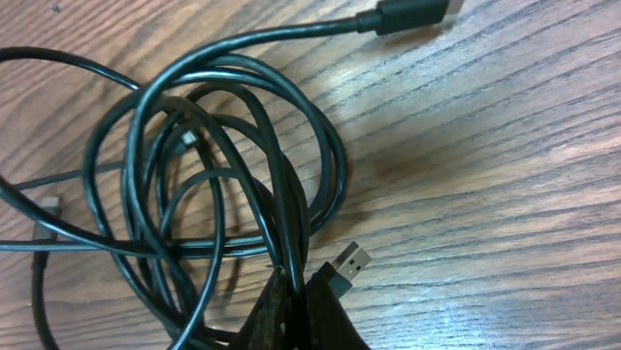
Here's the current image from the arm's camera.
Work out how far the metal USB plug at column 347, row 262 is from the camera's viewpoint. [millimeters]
144 mm
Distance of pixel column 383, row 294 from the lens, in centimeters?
14.2 cm
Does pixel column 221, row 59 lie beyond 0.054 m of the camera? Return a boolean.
true
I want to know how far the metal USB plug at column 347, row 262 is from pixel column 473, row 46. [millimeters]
103 mm
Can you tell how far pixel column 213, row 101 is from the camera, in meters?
0.152 m
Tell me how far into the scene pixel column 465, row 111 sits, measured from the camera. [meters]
0.123 m
